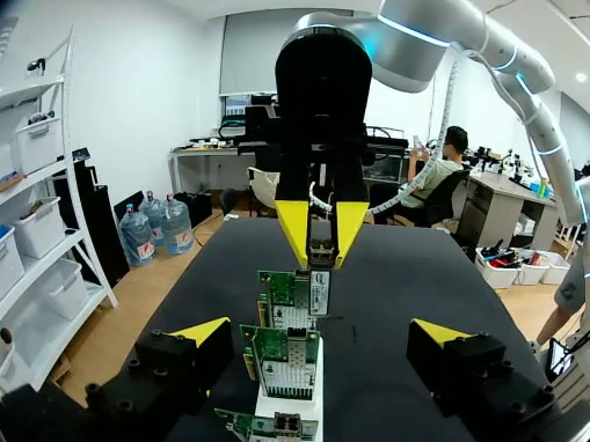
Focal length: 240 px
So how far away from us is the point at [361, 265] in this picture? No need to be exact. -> Roughly 51 cm from the viewpoint.
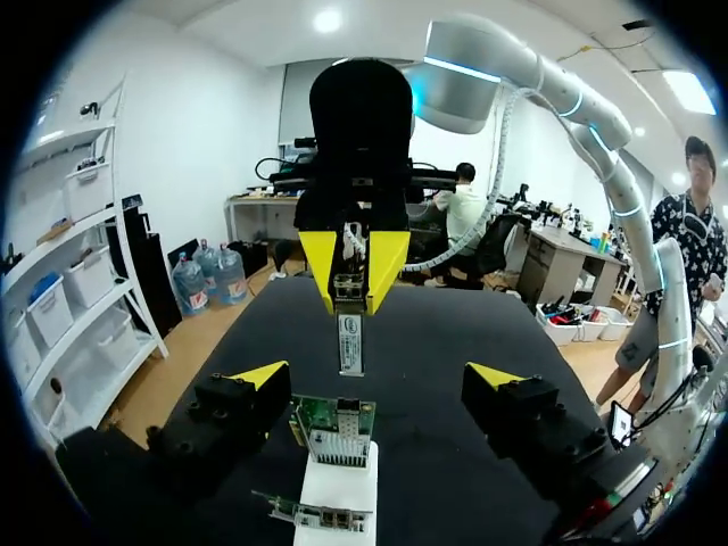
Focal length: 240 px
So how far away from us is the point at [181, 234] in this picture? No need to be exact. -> Roughly 166 cm from the viewpoint.
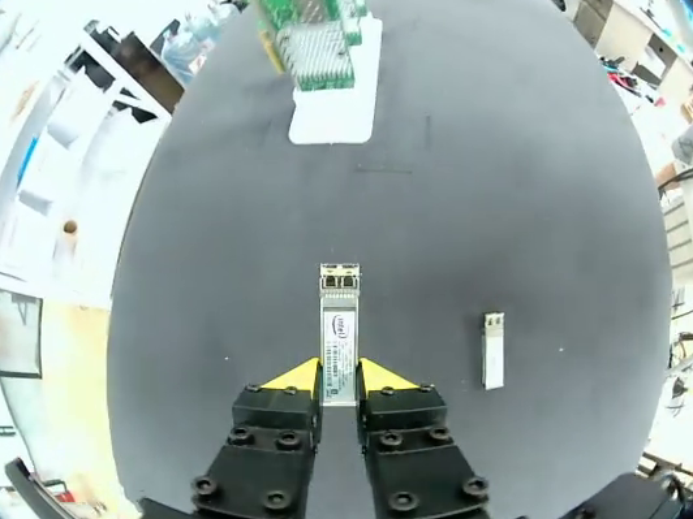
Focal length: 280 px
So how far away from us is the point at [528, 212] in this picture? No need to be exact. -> Roughly 20 cm from the viewpoint.
